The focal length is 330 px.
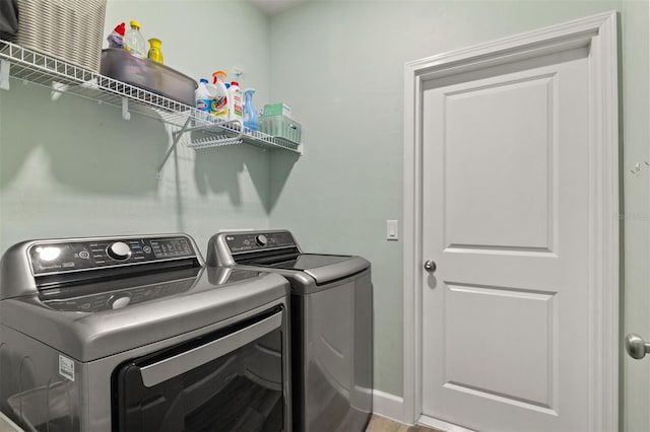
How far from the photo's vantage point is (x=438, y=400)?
1872 mm

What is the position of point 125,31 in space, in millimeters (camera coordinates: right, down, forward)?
(-803, -742, 1347)

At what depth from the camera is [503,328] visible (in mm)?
1728

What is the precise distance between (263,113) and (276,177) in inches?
17.6

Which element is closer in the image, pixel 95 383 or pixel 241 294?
pixel 95 383

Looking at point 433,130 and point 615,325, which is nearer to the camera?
point 615,325

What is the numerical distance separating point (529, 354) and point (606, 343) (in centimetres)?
33

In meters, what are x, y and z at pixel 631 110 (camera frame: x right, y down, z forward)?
(1.12, -0.39, 1.22)

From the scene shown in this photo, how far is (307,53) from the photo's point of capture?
221 cm

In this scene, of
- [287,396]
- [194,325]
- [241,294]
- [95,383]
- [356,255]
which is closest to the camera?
[95,383]

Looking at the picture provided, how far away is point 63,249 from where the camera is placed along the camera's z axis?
1.09 metres

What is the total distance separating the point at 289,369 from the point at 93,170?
1.13m

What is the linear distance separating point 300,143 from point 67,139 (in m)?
1.25

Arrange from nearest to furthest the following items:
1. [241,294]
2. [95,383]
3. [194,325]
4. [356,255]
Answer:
[95,383] → [194,325] → [241,294] → [356,255]

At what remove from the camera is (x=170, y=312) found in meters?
0.81

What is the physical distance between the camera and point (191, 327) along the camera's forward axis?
2.76 ft

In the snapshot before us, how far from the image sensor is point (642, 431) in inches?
39.3

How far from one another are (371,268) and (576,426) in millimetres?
1207

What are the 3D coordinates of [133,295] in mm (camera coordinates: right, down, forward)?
(-526, 219, 920)

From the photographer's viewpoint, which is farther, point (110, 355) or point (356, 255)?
point (356, 255)

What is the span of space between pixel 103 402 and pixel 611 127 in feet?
6.48

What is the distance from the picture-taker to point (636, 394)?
1.08m

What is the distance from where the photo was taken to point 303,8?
223 cm
